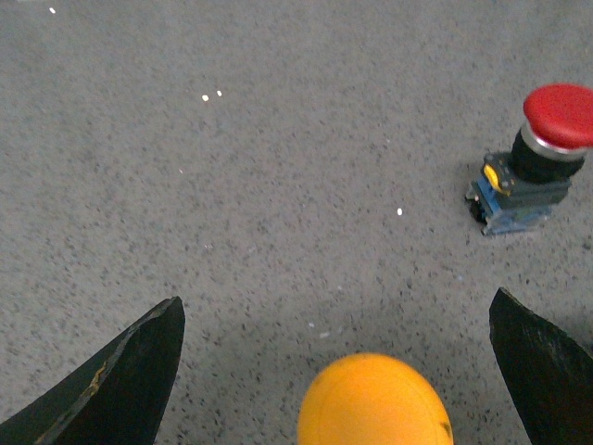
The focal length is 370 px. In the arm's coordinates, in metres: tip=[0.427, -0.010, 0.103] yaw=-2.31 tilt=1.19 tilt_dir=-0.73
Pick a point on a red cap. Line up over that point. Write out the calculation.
Red cap: at (559, 108)
Where the gripper would land: (317, 386)
Error right in the image ≈ 0.104 m
Error up in the image ≈ 0.092 m
Image right, in the arm's axes = (cos(yaw), sin(yaw)) = (cos(-2.31), sin(-2.31)) = (-0.674, -0.739)
Image up, in the arm's axes = (-sin(yaw), cos(yaw)) = (0.739, -0.674)
Move = error right * image right + error up * image up = 0.104 * (-0.674, -0.739) + 0.092 * (0.739, -0.674) = (-0.002, -0.139) m
Target = tip + move = (0.427, -0.010) + (-0.002, -0.139) = (0.425, -0.149) m
Length of the move = sqrt((-0.002)^2 + (-0.139)^2) = 0.139 m
Lined up to begin with (within 0.02 m)? 0.139 >= 0.02, so no
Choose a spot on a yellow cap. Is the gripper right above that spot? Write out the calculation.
Yellow cap: at (369, 399)
Where the gripper would land: (317, 386)
Error right in the image ≈ 0.010 m
Error up in the image ≈ -0.024 m
Image right, in the arm's axes = (cos(yaw), sin(yaw)) = (cos(-2.31), sin(-2.31)) = (-0.674, -0.739)
Image up, in the arm's axes = (-sin(yaw), cos(yaw)) = (0.739, -0.674)
Move = error right * image right + error up * image up = 0.010 * (-0.674, -0.739) + (-0.024) * (0.739, -0.674) = (-0.024, 0.009) m
Target = tip + move = (0.427, -0.010) + (-0.024, 0.009) = (0.403, -0.001) m
Length of the move = sqrt((-0.024)^2 + 0.009^2) = 0.026 m
Lined up (within 0.02 m)? 0.026 >= 0.02, so no
